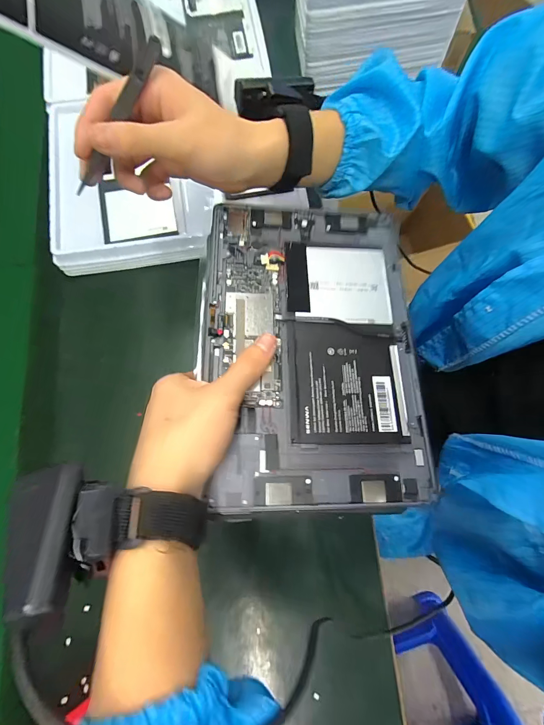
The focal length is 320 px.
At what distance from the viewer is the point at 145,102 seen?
22.6 cm

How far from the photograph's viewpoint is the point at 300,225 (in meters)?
0.297

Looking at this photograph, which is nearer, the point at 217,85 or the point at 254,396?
the point at 254,396

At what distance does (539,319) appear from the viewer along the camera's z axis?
214 millimetres

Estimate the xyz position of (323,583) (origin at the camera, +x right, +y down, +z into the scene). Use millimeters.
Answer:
(55, 238, 345)

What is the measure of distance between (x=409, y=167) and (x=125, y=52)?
0.257 meters

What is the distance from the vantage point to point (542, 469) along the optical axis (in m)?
0.190

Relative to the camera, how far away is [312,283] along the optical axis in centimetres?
27.6

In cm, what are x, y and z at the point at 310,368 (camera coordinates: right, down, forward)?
(3.0, 0.4, 25.2)

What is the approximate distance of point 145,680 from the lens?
126mm

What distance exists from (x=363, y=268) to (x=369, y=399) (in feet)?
0.388

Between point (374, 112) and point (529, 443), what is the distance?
0.299 metres

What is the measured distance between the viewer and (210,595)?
32.6cm

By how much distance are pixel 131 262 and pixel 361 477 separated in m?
0.371

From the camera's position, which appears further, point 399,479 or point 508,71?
point 508,71

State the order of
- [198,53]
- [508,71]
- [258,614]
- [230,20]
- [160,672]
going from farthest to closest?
[230,20]
[258,614]
[198,53]
[508,71]
[160,672]

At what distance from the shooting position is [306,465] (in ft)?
0.752

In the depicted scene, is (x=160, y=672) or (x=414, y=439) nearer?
(x=160, y=672)

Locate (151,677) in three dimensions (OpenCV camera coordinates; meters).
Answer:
(-0.048, 0.126, 0.128)

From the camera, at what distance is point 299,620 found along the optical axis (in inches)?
12.96

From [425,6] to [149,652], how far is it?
811mm

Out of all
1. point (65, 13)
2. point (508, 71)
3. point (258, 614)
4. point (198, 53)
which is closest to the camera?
point (65, 13)

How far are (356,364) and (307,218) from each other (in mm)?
146
